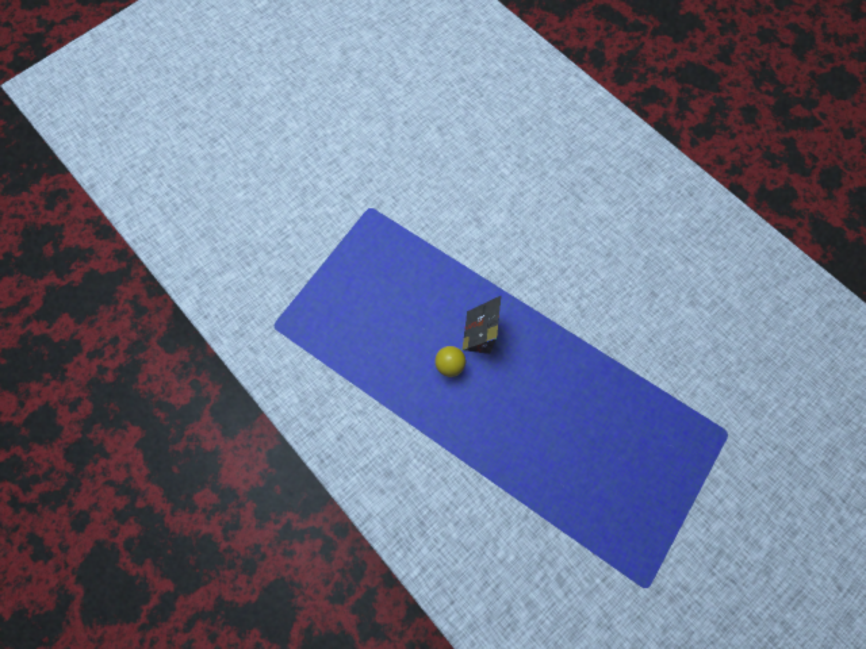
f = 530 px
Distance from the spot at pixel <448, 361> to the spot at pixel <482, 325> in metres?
0.063
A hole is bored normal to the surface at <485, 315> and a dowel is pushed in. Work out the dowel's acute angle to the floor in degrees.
26
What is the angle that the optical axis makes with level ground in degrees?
73
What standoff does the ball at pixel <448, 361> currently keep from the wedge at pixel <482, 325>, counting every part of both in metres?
0.010
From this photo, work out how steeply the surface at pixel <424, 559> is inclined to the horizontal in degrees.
0
